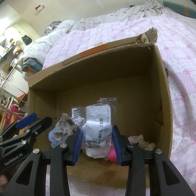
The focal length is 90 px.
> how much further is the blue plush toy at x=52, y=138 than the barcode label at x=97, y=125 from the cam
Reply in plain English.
9.0 centimetres.
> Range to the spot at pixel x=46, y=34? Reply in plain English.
I'd say 69.5 centimetres.
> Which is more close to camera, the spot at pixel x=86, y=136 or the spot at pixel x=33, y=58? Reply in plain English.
The spot at pixel x=86, y=136 is the nearer one.
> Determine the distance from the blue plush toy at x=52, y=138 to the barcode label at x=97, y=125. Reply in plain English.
Close to 16.1 centimetres.
